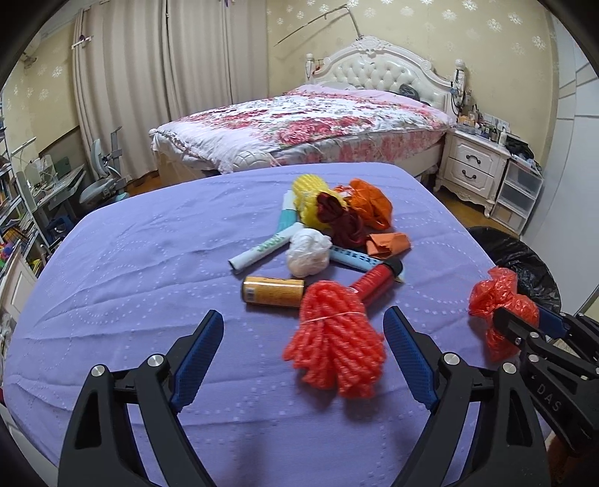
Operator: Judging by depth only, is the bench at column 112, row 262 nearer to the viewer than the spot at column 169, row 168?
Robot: Yep.
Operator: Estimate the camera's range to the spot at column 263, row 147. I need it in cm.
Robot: Depth: 54.7 cm.
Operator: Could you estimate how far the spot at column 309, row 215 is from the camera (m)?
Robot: Approximately 0.244 m.
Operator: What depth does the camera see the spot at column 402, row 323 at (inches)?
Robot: Looks like 3.7 in.
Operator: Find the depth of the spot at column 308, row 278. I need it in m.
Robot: It's roughly 0.213 m from the lens.
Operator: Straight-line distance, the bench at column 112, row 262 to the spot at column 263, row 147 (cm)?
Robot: Roughly 45.2 cm in a straight line.
